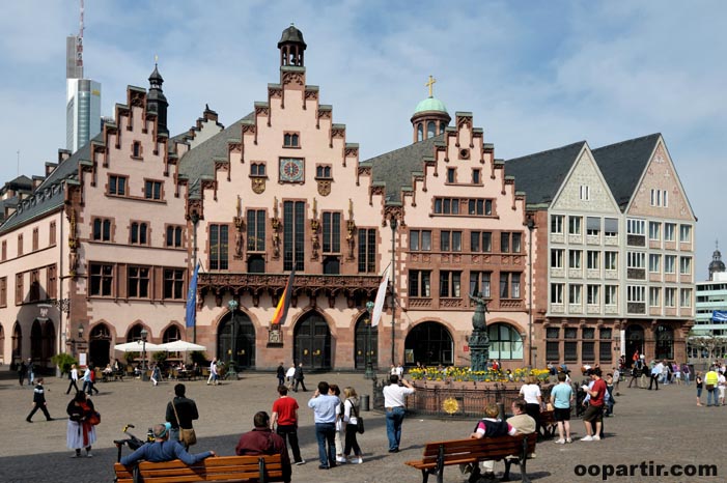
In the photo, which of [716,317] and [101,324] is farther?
[716,317]

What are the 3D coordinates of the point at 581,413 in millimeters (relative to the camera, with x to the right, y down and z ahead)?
(7348, 5791, 30641)

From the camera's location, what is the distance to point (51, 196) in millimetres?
64375

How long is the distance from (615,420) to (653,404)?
1036cm

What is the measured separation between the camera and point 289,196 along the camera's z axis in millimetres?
62312

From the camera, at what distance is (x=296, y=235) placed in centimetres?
6216

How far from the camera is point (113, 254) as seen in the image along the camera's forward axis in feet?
192

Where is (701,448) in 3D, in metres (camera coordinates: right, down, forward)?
(8.17, 5.00, 21.95)

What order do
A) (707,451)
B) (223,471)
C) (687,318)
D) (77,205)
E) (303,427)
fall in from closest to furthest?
(223,471), (707,451), (303,427), (77,205), (687,318)

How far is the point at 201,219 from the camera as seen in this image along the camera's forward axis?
201 ft

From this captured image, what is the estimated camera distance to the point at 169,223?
60.7m

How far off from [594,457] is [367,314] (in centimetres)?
4314

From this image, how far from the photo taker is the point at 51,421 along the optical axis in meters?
30.8

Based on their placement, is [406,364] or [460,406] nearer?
[460,406]

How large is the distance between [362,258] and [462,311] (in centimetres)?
807

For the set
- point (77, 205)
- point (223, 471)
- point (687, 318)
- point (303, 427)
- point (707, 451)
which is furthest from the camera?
point (687, 318)

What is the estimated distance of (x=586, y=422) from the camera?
78.0 feet

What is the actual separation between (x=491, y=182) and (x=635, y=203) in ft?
40.8

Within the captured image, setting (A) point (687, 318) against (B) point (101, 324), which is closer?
(B) point (101, 324)

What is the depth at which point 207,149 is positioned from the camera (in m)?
75.5

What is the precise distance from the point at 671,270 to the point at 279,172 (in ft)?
105

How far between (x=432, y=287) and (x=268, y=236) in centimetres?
1213

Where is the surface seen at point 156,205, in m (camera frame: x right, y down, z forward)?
(-13.77, -2.37, 60.28)
